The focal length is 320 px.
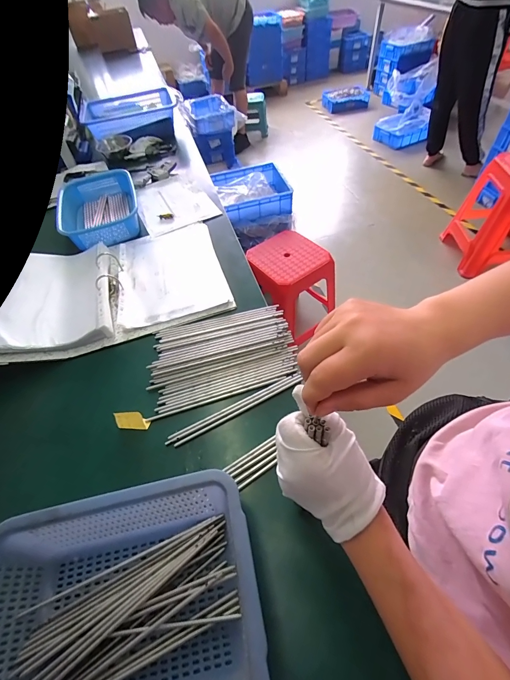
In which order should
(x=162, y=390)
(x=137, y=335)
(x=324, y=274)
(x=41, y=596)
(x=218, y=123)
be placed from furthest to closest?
1. (x=218, y=123)
2. (x=324, y=274)
3. (x=137, y=335)
4. (x=162, y=390)
5. (x=41, y=596)

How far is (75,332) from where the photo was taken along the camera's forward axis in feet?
2.051

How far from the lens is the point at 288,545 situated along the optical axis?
42.8cm

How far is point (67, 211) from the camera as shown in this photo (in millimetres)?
809

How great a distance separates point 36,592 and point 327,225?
2.091m

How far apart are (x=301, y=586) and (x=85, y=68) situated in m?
2.820

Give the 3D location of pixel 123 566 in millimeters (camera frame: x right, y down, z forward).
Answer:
(-172, 296, 416)

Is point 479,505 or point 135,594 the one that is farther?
point 135,594

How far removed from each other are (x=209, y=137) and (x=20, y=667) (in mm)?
2276

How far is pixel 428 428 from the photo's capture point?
396 mm

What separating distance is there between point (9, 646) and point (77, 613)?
6.6cm

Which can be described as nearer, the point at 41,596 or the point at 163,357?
the point at 41,596

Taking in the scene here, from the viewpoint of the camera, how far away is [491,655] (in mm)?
209

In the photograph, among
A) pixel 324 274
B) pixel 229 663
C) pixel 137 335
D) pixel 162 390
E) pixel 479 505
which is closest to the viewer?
pixel 479 505

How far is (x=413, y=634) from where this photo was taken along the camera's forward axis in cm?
22.0

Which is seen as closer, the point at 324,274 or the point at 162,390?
the point at 162,390

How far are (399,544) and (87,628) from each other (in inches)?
14.78

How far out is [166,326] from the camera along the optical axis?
2.126 feet

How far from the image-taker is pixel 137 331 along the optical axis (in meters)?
0.645

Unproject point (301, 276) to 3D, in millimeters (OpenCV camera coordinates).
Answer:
(163, -223, 1118)

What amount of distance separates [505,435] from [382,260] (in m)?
1.632

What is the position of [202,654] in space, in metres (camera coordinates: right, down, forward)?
(-0.060, 0.356, 0.361)

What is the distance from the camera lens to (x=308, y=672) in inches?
13.71
